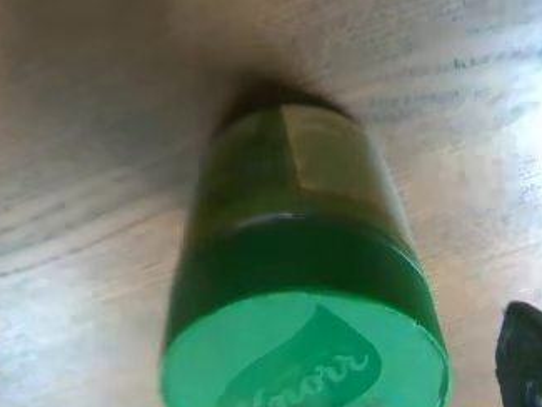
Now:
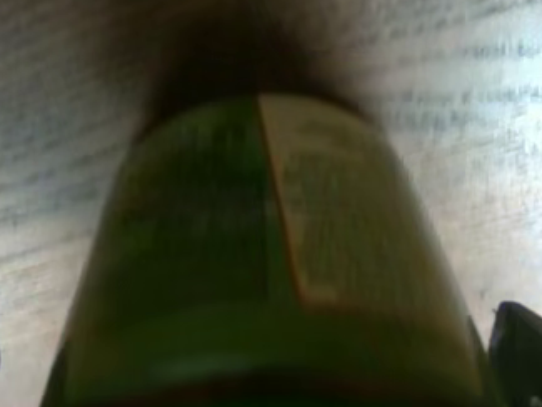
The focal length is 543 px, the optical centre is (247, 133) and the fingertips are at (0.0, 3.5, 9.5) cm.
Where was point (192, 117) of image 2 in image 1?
[245, 120]
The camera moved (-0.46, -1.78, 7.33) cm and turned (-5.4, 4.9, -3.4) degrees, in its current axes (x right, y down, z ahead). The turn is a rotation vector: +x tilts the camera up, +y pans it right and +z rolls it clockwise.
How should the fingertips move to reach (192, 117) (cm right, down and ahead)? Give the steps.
In image 1: (245, 120)
Lens distortion: small
With the camera's turn undone = (245, 120) rotated by (5.4, -4.9, 3.4) degrees = (201, 67)
Shift in y = 67 - 117 = -50 px
Pixels from centre = 67 - 133 = -66 px
Depth = (focal length * move down - pixels from centre * move ahead) / shift = (543 * (-1.78) - (-66) * 7.33) / (-50) = (-966.54 - (-483.78)) / (-50) = -482.76 / (-50) = 9.7 cm
Right of the camera = (x - centre x) * depth / focal length = (192 - 247) * 9.7 / 543 = -1.0 cm
Down from the camera = (y - centre y) * depth / focal length = (117 - 133) * 9.7 / 543 = -0.3 cm
Offset = (right, down, depth) - fingertips = (-1.0, -0.3, 9.7) - (0.0, 3.5, 9.5) = (-1.0, -3.8, 0.2) cm
Between the fingers? no
